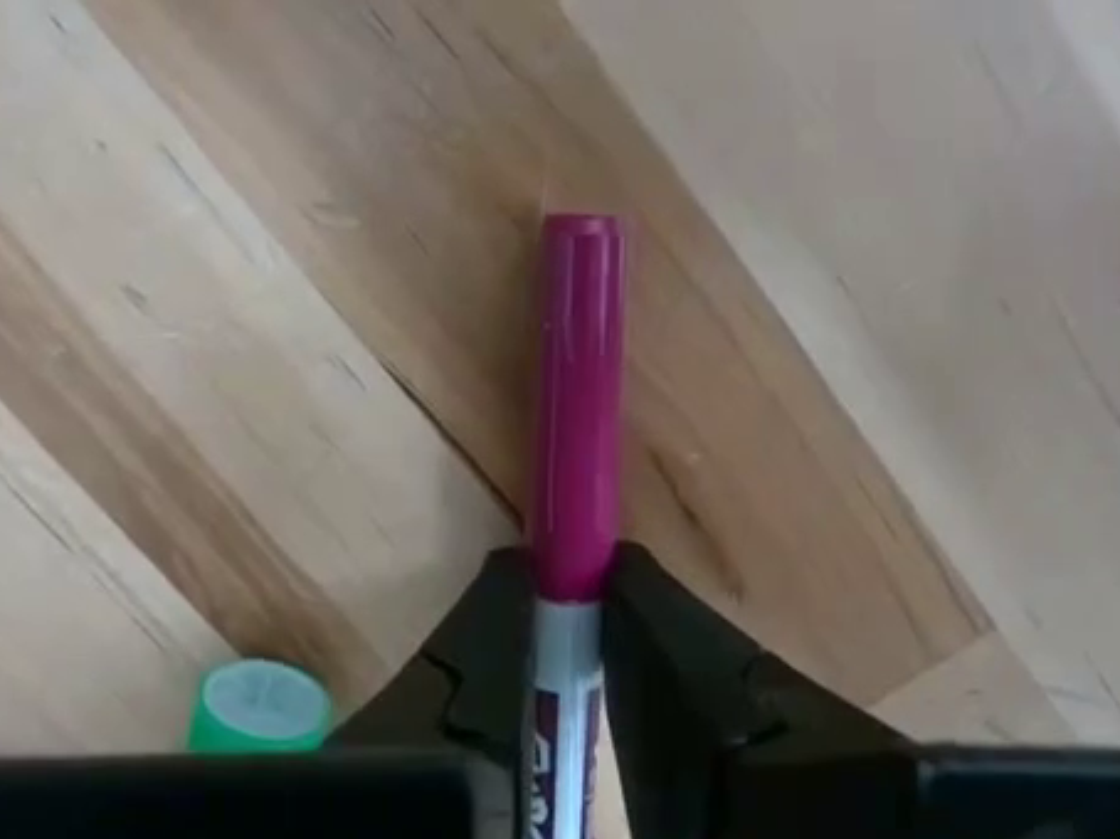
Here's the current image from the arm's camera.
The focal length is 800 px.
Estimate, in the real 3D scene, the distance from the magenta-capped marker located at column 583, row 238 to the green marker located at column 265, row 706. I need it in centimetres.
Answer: around 5.8 centimetres
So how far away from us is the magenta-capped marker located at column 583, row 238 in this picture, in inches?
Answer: around 2.8 inches
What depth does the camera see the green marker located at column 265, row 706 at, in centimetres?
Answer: around 8.5 centimetres
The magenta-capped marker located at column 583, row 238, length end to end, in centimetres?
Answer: around 3.8 centimetres
